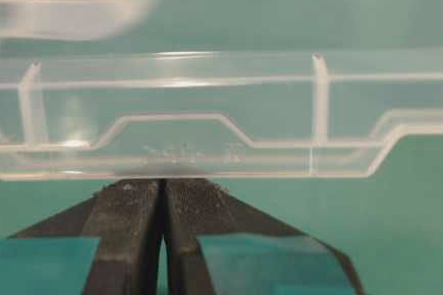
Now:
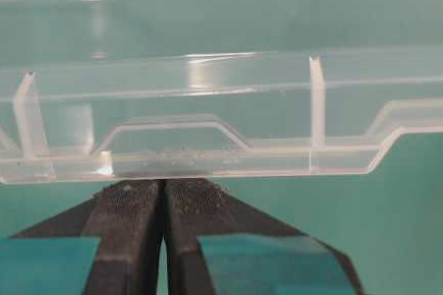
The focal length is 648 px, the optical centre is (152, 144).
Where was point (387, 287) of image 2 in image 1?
out of view
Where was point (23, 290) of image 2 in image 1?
on the gripper
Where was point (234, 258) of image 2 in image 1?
on the gripper
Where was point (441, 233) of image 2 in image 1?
out of view
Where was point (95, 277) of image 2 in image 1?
on the gripper
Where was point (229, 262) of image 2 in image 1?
on the gripper
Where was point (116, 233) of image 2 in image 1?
on the gripper
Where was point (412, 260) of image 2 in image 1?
out of view
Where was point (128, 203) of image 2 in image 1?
on the gripper
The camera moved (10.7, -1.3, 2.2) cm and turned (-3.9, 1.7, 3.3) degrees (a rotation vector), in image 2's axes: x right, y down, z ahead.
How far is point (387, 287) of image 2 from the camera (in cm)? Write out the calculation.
Same point in image 1: out of view, so can't triangulate
Estimated depth ≈ 43.3 cm
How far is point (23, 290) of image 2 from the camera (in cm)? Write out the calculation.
Same point in image 1: it moves with the camera, so can't triangulate
Estimated depth ≈ 7.7 cm
